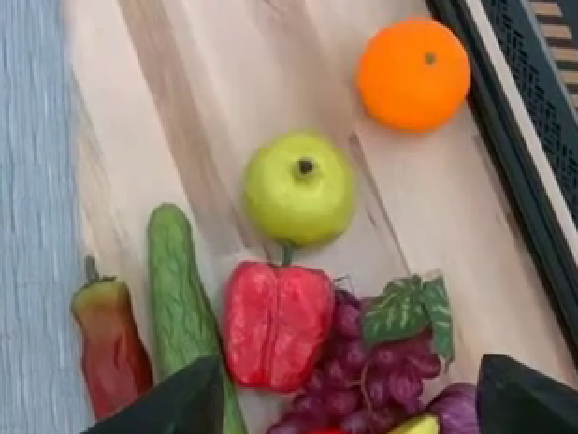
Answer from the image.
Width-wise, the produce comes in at 64 millimeters.
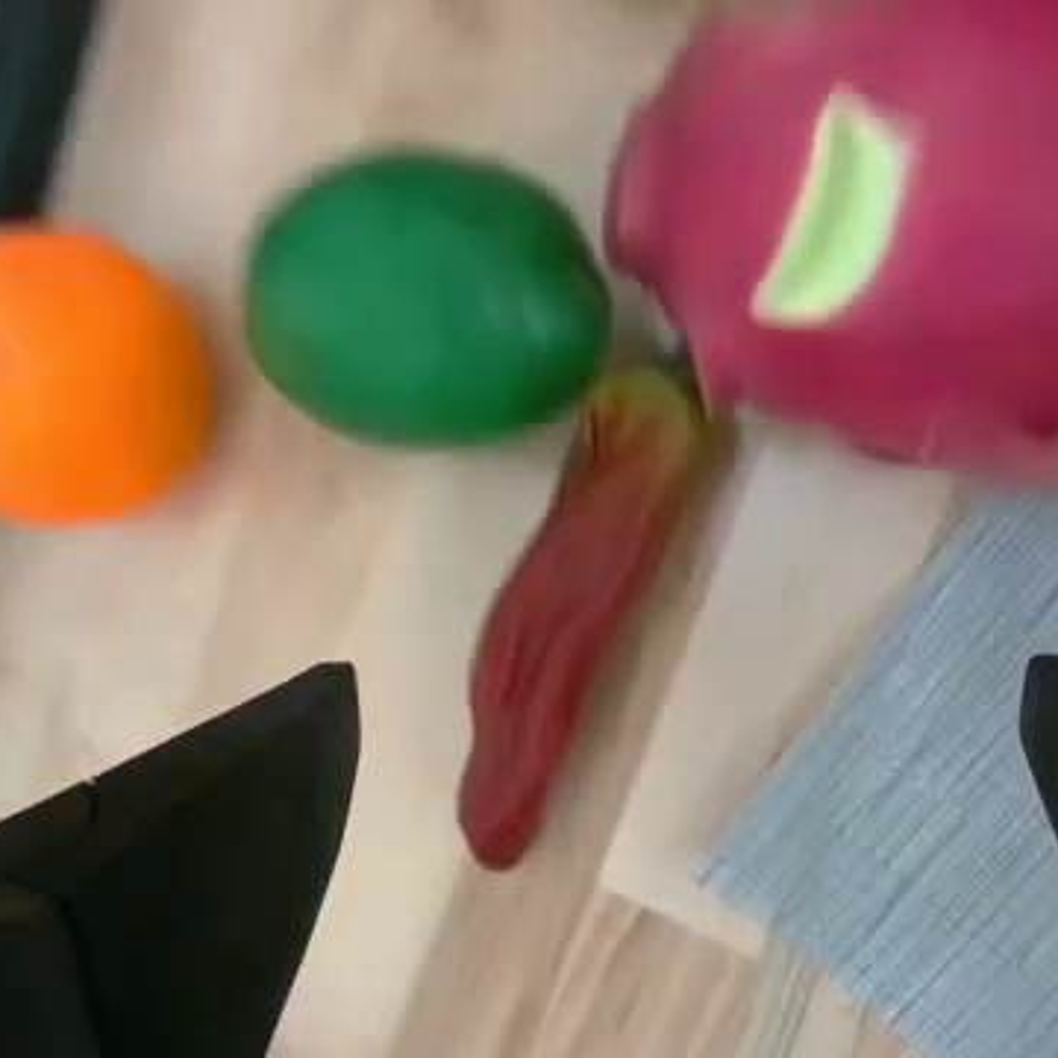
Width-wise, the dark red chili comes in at 29 millimeters.
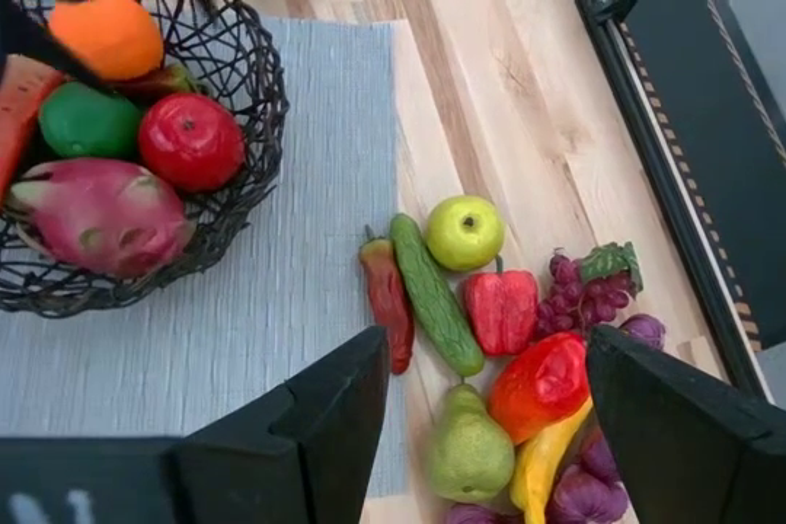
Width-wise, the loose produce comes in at 39 millimeters.
